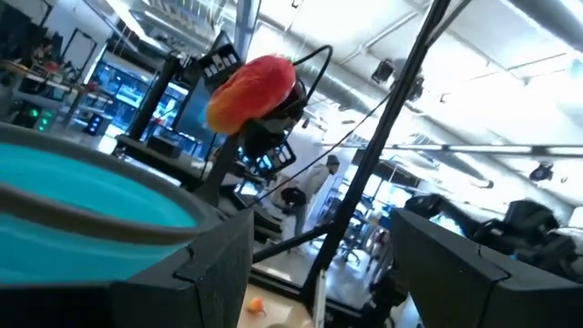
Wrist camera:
For the blue bowl at (97, 219), the stationary target, which direction must the red fruit at (258, 87) be moved horizontally in the image?
Left.

Which way does the blue bowl at (97, 219) have to go in the picture to reach the red fruit at (258, 87)? Up or down?
Up.

Against the blue bowl at (97, 219), is the red fruit at (258, 87) nearer to or farther from the camera? Reply closer or farther.
Farther.

